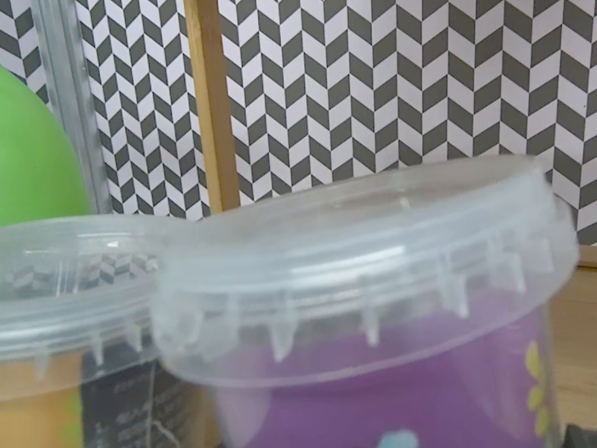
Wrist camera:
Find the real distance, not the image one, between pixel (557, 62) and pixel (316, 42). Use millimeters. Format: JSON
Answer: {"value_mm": 222}
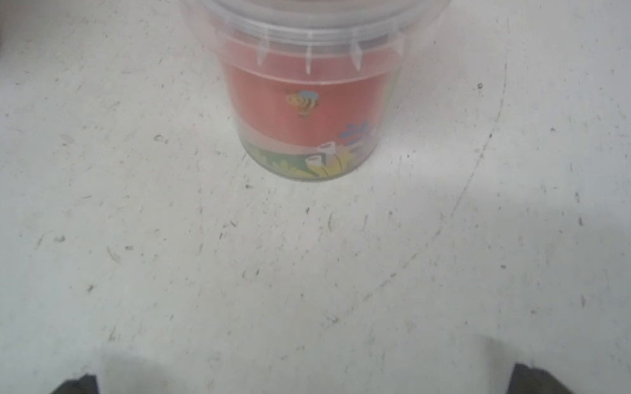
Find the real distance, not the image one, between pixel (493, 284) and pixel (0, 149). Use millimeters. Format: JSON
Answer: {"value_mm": 164}
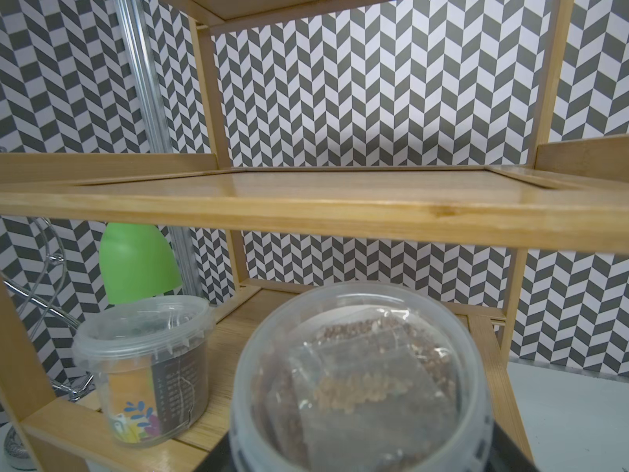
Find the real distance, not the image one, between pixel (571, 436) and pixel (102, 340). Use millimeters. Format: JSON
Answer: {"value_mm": 509}
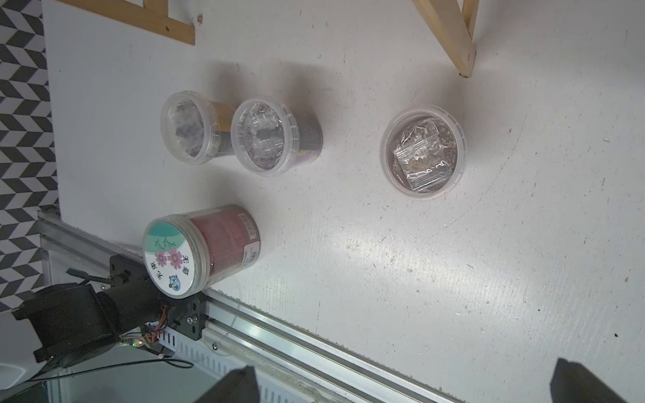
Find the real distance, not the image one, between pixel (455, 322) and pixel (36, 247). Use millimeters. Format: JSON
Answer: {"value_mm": 720}
